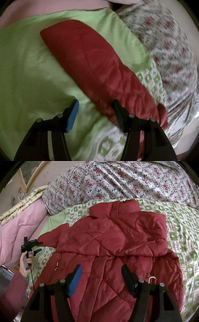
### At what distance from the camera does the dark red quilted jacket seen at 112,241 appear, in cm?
21.5

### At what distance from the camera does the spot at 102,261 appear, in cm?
20.9

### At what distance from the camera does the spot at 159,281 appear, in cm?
11.7

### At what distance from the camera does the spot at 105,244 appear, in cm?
21.7

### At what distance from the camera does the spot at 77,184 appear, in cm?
35.6

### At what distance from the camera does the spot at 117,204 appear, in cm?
33.0

